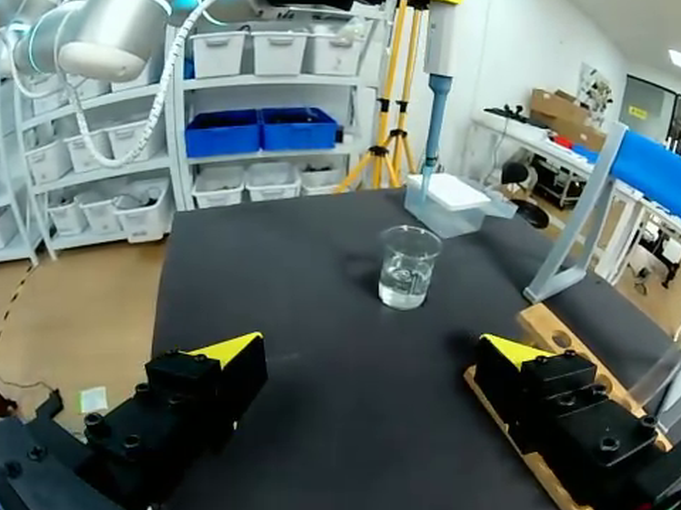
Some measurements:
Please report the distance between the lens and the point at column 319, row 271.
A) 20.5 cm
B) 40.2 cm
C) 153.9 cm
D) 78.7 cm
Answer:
B)
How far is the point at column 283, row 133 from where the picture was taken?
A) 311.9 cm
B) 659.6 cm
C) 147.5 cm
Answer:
C)
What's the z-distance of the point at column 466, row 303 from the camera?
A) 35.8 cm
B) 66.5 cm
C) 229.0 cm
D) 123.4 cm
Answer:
A)
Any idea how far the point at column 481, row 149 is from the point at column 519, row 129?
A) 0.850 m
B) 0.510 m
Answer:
A)
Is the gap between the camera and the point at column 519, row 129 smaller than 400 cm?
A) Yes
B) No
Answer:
A)
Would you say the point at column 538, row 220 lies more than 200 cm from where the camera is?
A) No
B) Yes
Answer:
A)
